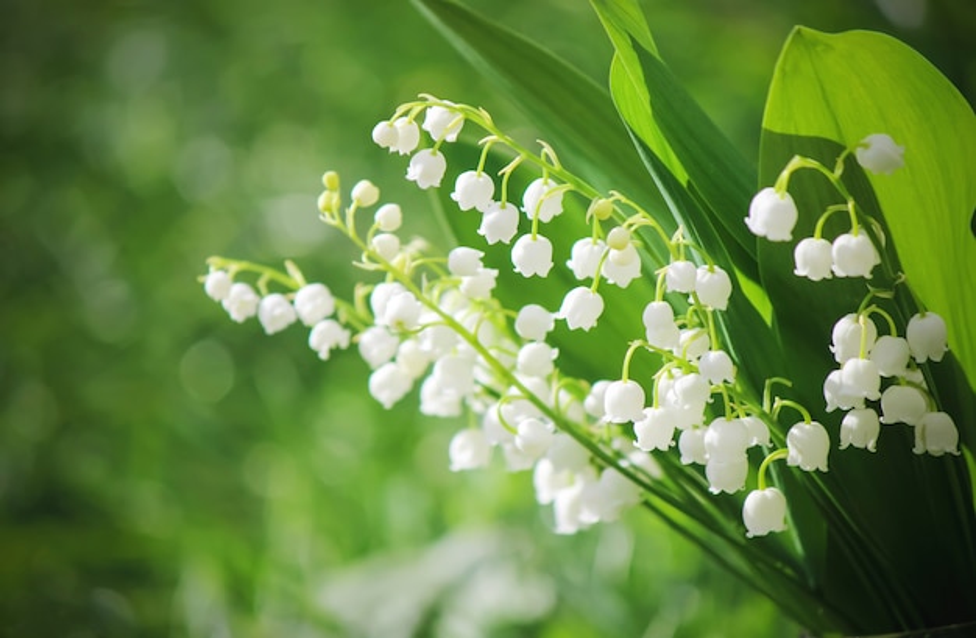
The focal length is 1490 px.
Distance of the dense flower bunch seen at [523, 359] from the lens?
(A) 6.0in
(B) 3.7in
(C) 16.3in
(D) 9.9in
D

